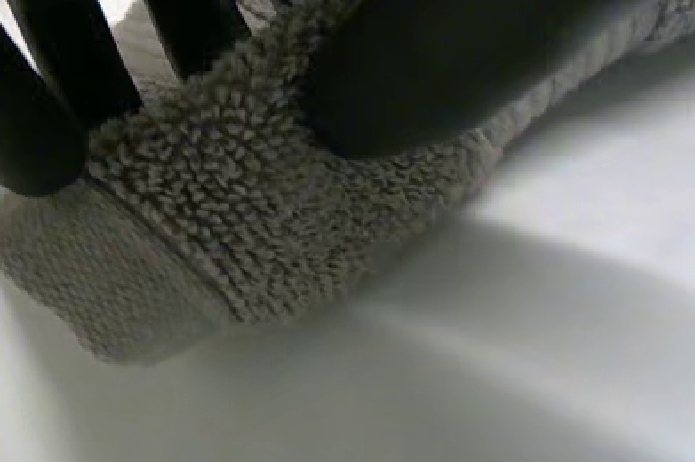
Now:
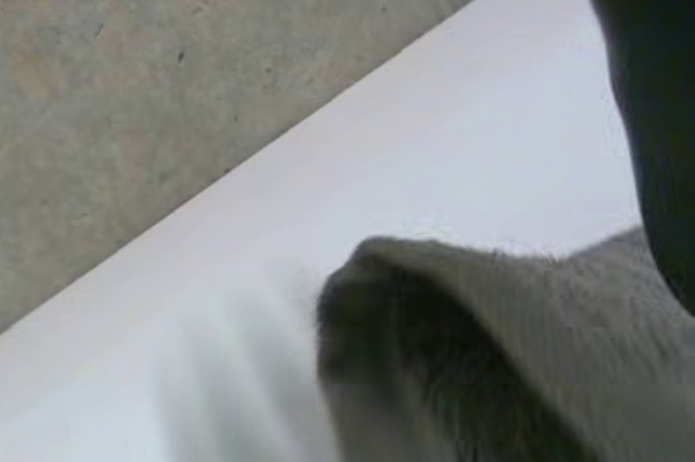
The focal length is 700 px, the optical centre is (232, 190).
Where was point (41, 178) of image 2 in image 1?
out of view
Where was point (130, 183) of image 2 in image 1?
out of view
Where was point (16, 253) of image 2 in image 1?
out of view
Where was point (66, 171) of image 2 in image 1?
out of view
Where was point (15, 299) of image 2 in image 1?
out of view
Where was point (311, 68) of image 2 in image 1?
out of view
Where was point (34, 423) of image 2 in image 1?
out of view
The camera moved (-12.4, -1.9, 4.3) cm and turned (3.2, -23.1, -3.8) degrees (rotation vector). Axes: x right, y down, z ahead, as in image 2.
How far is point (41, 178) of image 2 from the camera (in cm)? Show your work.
Match in image 1: out of view, so can't triangulate
Estimated depth ≈ 55.3 cm
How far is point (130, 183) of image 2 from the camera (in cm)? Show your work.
Match in image 1: out of view, so can't triangulate
Estimated depth ≈ 56.8 cm
